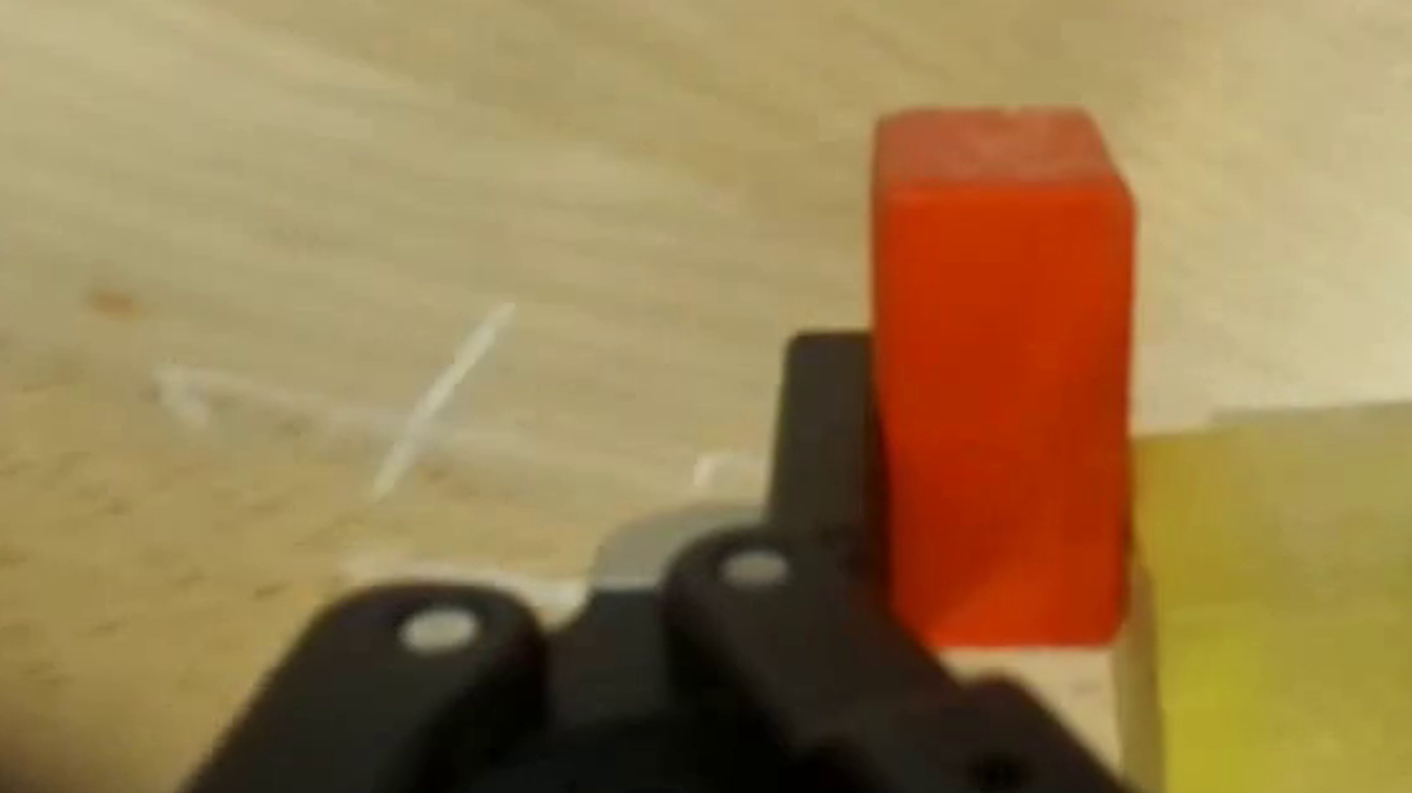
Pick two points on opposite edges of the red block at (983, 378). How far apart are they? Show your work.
Physical size ≈ 2.1 cm
Endpoints: (875, 378), (1130, 378)
Size in the image = 1130 − 875 = 255 px
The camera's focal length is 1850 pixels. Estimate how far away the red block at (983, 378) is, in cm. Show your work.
Distance from the camera = focal length × physical size / size in the image = 1850 × 2.1 / 255 = 15.2 cm
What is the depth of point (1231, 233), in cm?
22.3
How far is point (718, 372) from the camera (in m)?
0.22
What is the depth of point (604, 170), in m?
0.22
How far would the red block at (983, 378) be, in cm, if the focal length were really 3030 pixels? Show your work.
Distance from the camera = focal length × physical size / size in the image = 3030 × 2.1 / 255 = 25.0 cm
